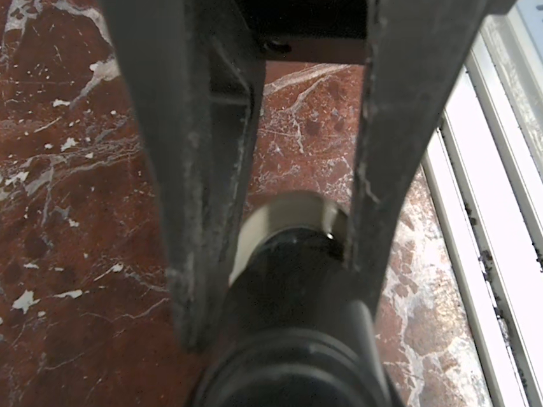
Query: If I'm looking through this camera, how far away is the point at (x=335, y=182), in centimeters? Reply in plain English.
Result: Somewhere near 24.3 cm.
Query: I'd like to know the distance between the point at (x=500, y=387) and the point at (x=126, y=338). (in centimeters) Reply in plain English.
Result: About 18.1 cm, straight-line.
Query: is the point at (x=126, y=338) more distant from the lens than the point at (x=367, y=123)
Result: Yes
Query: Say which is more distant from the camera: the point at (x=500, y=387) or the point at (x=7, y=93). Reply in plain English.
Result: The point at (x=7, y=93) sits farther back.
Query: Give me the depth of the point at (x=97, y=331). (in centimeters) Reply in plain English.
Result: 23.0 cm or so.
